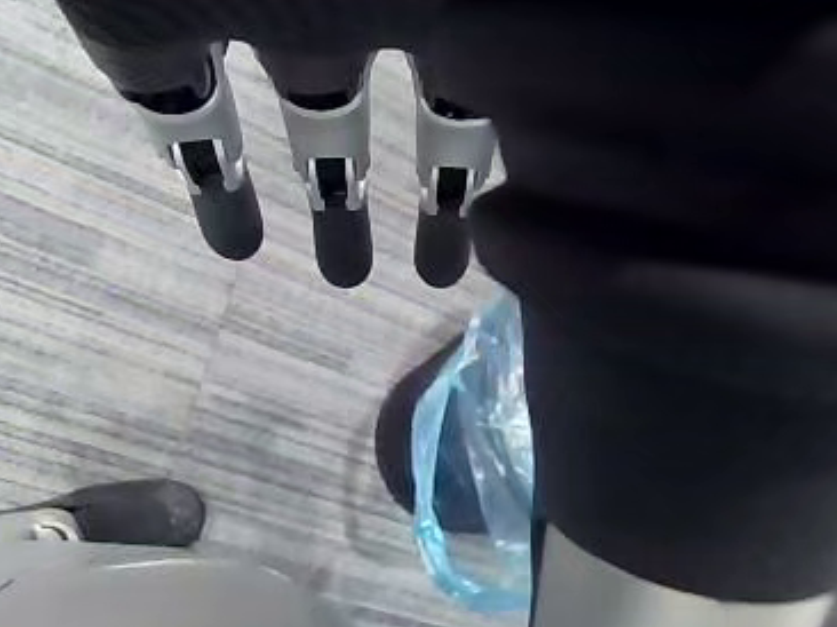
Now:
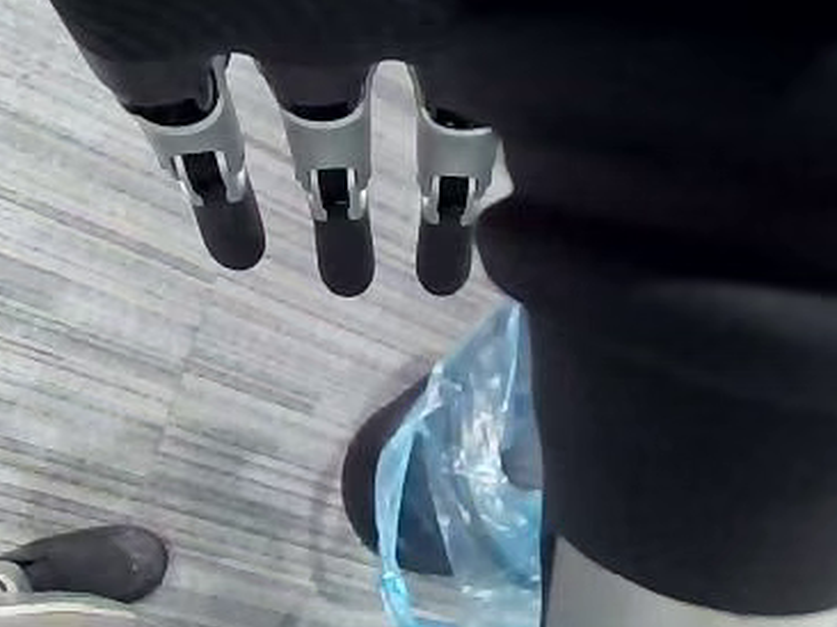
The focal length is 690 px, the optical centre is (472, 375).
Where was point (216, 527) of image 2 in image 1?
[252, 483]
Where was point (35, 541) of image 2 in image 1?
[76, 491]
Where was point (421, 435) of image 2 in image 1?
[457, 390]
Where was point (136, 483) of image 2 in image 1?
[173, 438]
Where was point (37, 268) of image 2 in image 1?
[77, 224]
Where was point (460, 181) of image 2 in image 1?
on the gripper
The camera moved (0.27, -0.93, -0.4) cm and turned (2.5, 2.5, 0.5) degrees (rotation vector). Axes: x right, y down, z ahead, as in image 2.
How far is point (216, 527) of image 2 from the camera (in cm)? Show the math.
Match in image 1: (252, 483)
Lens distortion: small
Corrected for the turn = (252, 483) rotated by (-2.5, -2.5, -0.5) degrees = (218, 518)
Parallax in y = 518 − 527 = -9 px, too small to triangulate
Estimated depth ≈ 54.7 cm
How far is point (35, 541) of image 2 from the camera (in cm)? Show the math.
Match in image 1: (76, 491)
Lens distortion: small
Corrected for the turn = (76, 491) rotated by (-2.5, -2.5, -0.5) degrees = (32, 529)
Parallax in y = 529 − 541 = -12 px
Pixels from centre = 529 − 375 = 154 px
Depth = (focal length × move down − pixels from centre × move ahead) / parallax = (690 × (-0.93) − 154 × (-0.4)) / (-12) = (-641.7 − (-61.6)) / (-12) = -580.1 / (-12) = 48.3 cm
